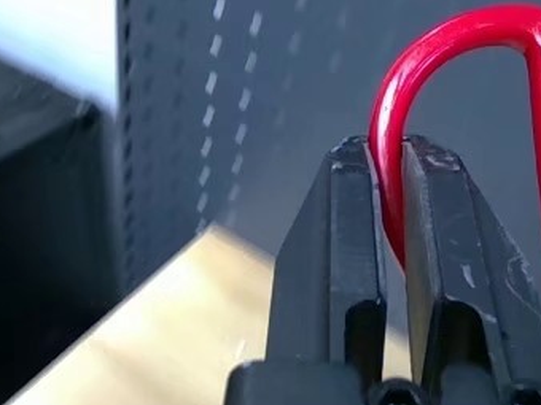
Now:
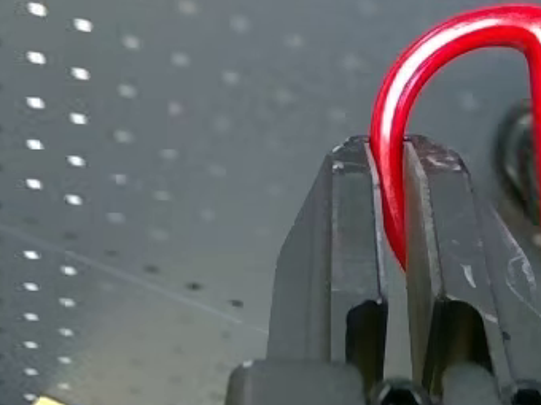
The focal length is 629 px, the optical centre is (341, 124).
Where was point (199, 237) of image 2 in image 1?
[373, 61]
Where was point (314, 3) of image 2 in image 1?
out of view
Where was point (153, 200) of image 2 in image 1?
[329, 21]
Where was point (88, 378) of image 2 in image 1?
[252, 210]
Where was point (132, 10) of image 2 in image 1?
out of view
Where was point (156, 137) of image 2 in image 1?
out of view
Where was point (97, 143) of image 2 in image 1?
out of view
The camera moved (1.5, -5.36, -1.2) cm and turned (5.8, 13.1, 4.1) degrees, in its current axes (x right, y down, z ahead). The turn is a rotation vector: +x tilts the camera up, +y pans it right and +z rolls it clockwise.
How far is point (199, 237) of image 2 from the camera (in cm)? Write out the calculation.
Same point in image 1: (373, 61)
Lens distortion: small
Without the rotation = (373, 61) rotated by (-5.8, -13.1, -4.1) degrees = (226, 128)
Shift in y = 128 − 237 = -109 px
Pixels from centre = 128 − 124 = 4 px
Depth = (focal length × move down − pixels from centre × move ahead) ÷ shift = (629 × (-5.36) − 4 × (-1.2)) ÷ (-109) = (-3371.44 − (-4.8)) ÷ (-109) = -3366.64 ÷ (-109) = 30.9 cm
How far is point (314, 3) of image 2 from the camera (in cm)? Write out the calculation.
Same point in image 1: out of view, so can't triangulate
Estimated depth ≈ 24.6 cm
